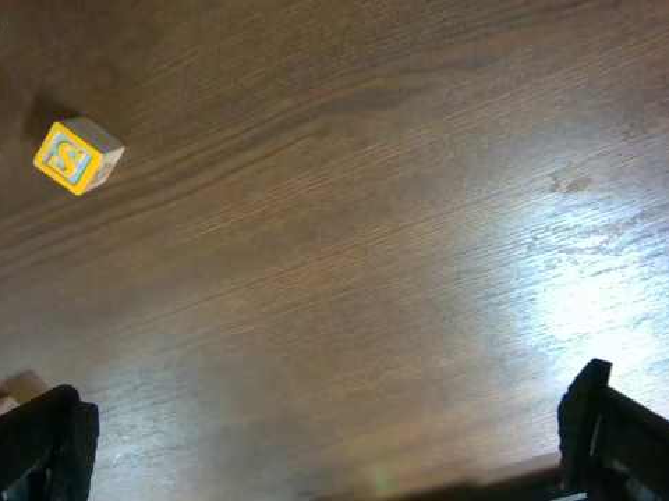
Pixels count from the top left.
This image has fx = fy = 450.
Please estimate how far pixel column 254, row 265 lies from pixel column 410, row 299. Measure in centimetres. Tell me briefly. Pixel column 254, row 265 and pixel column 410, row 299 sit about 10.8 cm from each other.
is pixel column 601, row 221 closer than 19 cm to the camera no
Can you estimate how far pixel column 657, row 85 is from pixel column 601, row 221 in centimetres? Tell me briefly. The Euclidean distance from pixel column 601, row 221 to pixel column 657, row 85 measures 8.1 cm.
